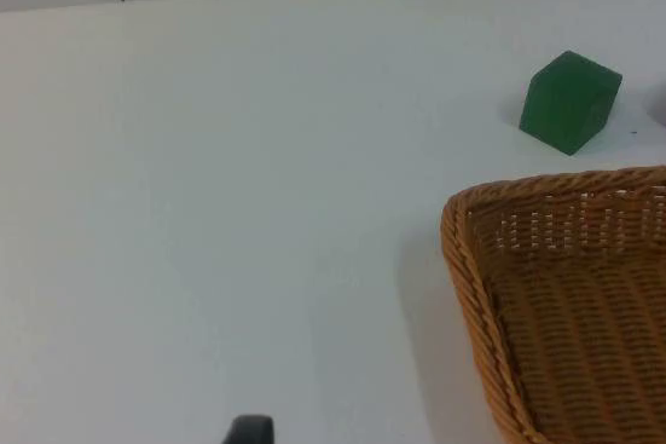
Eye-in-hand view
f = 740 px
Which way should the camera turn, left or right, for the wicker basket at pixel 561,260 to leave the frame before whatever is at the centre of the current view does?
Left

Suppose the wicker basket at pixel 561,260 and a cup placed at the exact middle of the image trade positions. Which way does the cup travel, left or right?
Right

